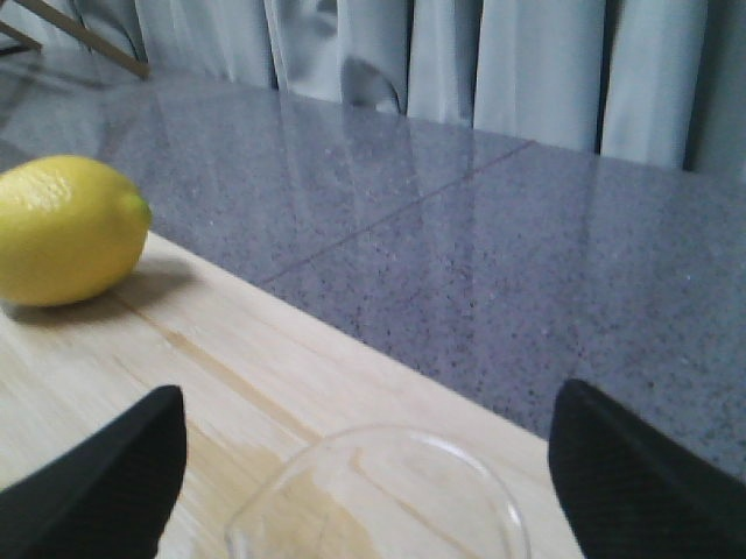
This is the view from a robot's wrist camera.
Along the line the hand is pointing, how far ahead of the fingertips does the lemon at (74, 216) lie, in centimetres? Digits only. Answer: 13.8
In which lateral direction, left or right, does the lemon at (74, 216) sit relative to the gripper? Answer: left
